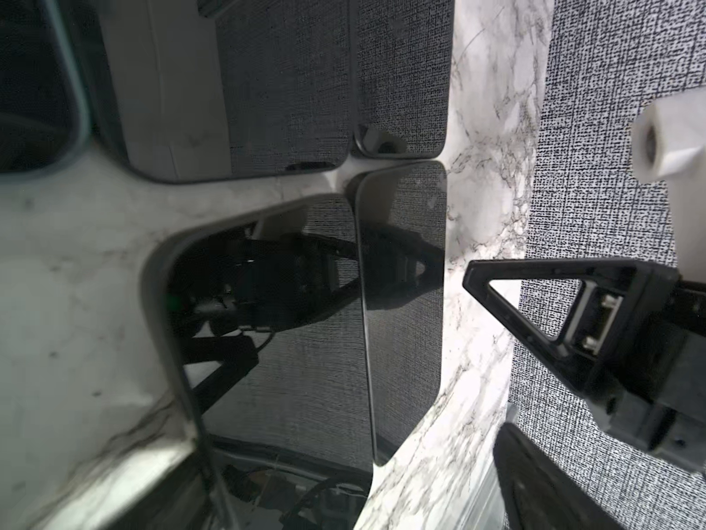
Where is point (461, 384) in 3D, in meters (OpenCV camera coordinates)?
(0.096, 0.099, 0.256)

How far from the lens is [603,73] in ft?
1.054

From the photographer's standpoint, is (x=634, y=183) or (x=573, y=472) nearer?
(x=634, y=183)

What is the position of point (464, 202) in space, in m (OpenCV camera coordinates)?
(0.078, -0.040, 0.203)

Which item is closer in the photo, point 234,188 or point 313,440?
point 234,188

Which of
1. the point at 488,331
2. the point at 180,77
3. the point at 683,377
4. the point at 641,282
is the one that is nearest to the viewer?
the point at 180,77

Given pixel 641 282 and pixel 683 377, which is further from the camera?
pixel 641 282

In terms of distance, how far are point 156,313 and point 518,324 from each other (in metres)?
0.167

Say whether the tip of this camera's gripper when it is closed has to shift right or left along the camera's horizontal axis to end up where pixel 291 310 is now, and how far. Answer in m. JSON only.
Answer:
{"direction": "left", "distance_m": 0.023}

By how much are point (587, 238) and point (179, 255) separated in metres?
0.448

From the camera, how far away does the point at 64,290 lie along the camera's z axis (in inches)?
2.53

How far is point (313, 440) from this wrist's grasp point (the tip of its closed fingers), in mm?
33

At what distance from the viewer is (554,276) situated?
0.149 m

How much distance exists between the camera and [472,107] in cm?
19.0

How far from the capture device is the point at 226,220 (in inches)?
3.38

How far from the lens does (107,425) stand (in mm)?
73

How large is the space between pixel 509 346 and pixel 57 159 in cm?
41.6

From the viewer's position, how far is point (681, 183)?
130 millimetres

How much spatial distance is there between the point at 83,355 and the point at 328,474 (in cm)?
10.2

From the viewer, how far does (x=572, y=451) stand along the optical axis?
43.9 centimetres

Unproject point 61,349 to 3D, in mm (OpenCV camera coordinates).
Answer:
(-62, 17, 65)

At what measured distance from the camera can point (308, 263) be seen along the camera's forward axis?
10.2 centimetres

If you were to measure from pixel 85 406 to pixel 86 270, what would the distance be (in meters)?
0.030

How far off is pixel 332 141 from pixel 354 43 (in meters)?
0.032

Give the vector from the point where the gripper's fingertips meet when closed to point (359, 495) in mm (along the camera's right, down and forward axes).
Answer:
(1, 56, 54)

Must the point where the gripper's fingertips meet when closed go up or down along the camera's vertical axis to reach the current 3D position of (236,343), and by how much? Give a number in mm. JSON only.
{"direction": "up", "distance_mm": 31}

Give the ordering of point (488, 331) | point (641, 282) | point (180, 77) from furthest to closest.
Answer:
point (488, 331)
point (641, 282)
point (180, 77)
